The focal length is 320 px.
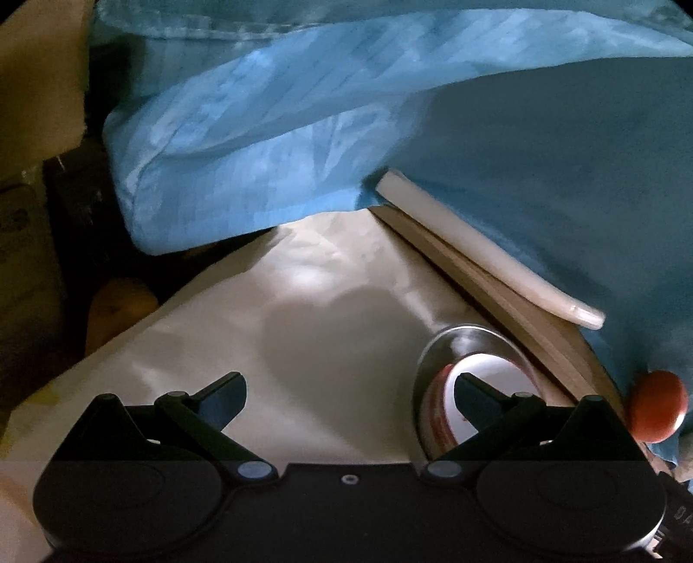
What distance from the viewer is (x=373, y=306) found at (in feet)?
0.838

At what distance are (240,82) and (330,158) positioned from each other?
0.106m

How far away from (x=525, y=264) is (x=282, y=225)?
0.204 m

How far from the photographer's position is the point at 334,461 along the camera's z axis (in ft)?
0.602

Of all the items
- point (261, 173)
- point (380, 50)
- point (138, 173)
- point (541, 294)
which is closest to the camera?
point (380, 50)

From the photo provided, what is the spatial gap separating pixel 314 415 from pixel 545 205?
0.222m

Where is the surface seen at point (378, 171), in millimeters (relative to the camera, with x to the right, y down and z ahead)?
(21, -87, 214)

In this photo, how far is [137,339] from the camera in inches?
5.84

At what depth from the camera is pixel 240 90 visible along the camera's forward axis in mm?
85

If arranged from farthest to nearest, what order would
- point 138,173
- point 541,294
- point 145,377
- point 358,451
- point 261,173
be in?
point 541,294, point 358,451, point 261,173, point 145,377, point 138,173

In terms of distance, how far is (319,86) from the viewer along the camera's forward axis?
0.093 m

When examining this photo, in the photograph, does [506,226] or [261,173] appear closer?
[261,173]

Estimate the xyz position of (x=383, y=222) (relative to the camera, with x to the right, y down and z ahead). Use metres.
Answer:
(0.026, -0.057, 0.242)

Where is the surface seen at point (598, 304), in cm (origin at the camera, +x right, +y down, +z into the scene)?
(23.0, 0.6, 23.4)

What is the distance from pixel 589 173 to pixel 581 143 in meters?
0.024

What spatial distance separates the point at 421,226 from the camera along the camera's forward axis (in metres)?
0.228

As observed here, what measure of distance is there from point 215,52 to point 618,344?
1.177 feet

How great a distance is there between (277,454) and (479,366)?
0.141 m

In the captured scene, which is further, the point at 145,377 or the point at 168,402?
the point at 145,377

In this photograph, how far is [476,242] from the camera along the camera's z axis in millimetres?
216

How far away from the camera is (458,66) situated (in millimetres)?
88

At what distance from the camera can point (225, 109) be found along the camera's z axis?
0.300 ft

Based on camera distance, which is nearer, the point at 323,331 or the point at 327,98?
the point at 327,98
